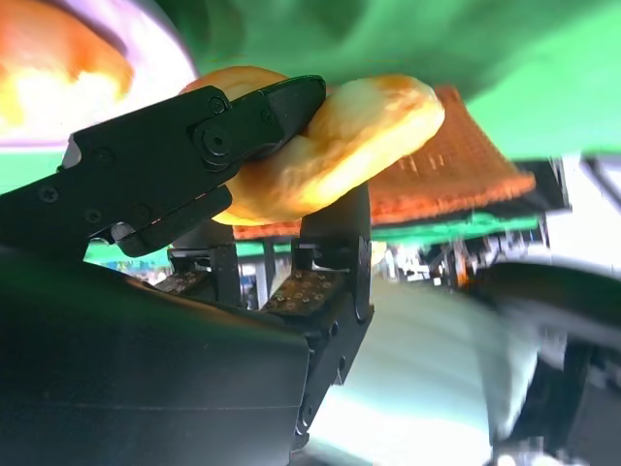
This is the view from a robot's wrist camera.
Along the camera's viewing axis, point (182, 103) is 75 mm out.
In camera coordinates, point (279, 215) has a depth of 109 mm.
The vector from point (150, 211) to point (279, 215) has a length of 44 mm.
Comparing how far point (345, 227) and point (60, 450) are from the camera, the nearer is point (60, 450).
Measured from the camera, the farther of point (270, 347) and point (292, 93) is point (292, 93).
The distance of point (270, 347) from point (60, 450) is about 32 mm.
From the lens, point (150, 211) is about 70 mm away.
